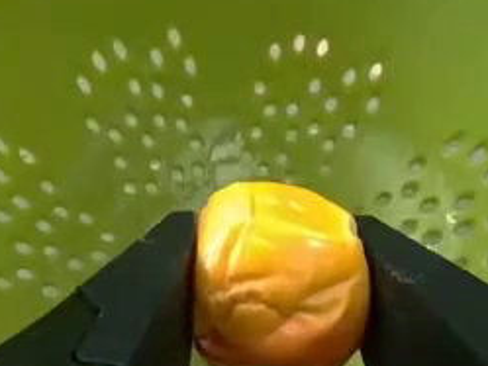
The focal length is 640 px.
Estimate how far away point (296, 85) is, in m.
0.18
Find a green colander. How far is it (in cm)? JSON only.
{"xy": [71, 137], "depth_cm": 16.2}
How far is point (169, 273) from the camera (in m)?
0.08
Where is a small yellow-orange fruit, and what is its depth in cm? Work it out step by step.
Position in the image: (281, 284)
Edge pixels: (192, 333), (368, 322)
Apparent size = sqrt((368 - 192)**2 + (333 - 322)**2) = 176 px
Physical size ~ 2.5 cm
Distance from the camera = focal length * physical size / apparent size = 640 * 2.5 / 176 = 9.1 cm
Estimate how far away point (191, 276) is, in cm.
9.2
